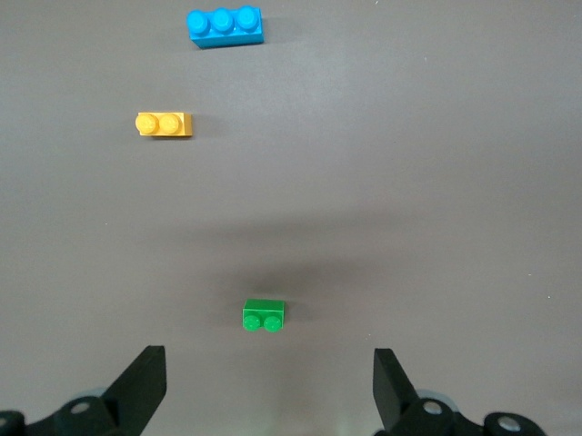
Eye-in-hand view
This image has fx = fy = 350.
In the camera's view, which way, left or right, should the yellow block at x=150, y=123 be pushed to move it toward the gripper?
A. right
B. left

A

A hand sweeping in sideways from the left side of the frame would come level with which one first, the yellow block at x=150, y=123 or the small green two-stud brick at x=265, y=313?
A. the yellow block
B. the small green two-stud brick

A

